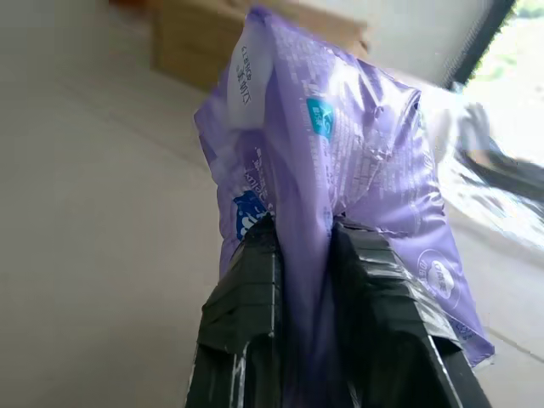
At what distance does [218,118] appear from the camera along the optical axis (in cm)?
12.3

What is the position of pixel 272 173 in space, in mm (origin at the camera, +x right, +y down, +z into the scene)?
(1, -7, 83)

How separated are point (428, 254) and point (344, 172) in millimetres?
44

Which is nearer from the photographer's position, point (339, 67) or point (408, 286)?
point (408, 286)

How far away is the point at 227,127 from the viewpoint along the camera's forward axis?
0.116m

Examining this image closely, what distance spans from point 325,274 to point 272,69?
2.20 inches

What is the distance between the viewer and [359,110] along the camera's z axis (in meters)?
0.104

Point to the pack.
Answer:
(340,186)

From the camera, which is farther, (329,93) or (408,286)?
(329,93)

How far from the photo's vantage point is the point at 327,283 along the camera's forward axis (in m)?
0.074

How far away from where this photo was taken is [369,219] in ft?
0.325

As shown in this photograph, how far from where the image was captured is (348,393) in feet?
0.213

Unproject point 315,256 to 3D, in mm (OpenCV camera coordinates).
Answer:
(10, 11, 71)

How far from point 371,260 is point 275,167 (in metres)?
0.031

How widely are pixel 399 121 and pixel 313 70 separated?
44 mm

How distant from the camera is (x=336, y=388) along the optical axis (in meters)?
0.066

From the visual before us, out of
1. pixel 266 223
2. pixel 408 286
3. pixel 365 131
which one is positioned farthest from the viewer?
pixel 365 131

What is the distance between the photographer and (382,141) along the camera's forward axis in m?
0.109
